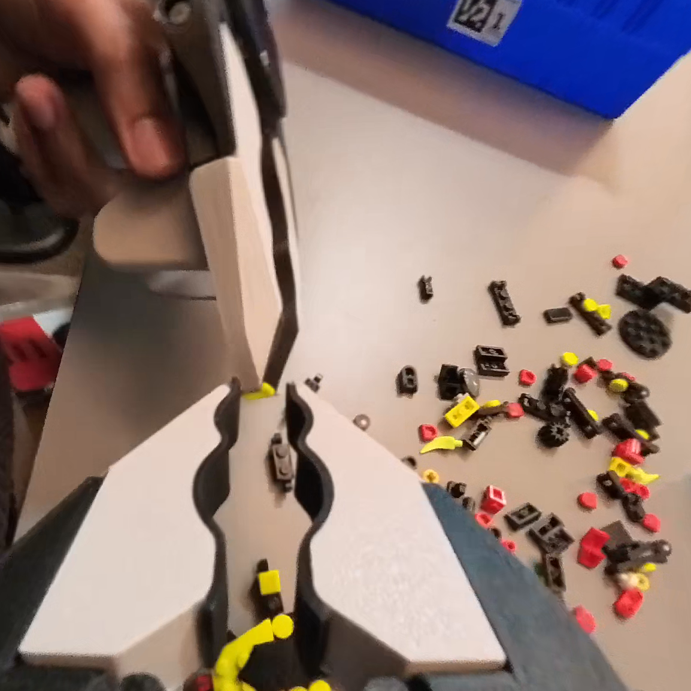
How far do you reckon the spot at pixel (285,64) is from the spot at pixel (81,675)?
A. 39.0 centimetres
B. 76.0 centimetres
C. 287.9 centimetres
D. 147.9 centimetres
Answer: A.
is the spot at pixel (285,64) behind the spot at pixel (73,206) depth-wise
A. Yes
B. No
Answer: A.
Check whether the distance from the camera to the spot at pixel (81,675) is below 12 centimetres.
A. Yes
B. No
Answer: A.
